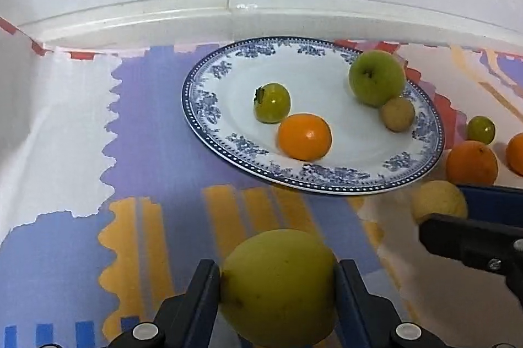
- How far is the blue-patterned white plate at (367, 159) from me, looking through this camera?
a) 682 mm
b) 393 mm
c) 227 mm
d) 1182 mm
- c)
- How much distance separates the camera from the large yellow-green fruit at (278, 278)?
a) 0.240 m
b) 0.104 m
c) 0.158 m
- b)
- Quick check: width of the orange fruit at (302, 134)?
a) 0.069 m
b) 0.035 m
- b)
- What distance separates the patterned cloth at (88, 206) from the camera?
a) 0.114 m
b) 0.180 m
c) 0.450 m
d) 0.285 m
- b)
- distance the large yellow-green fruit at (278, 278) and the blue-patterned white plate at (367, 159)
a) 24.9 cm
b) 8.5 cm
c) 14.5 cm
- c)
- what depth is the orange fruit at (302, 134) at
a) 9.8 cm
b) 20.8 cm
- b)
